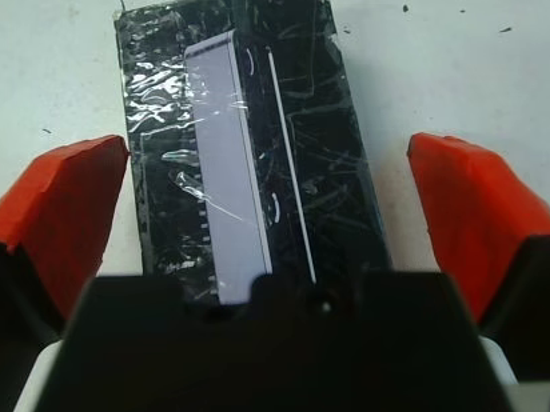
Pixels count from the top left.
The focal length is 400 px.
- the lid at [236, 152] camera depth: 103mm.
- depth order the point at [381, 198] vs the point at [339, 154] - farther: The point at [381, 198].
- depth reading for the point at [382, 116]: 125mm.
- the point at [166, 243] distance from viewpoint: 102mm.
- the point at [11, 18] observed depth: 144mm.
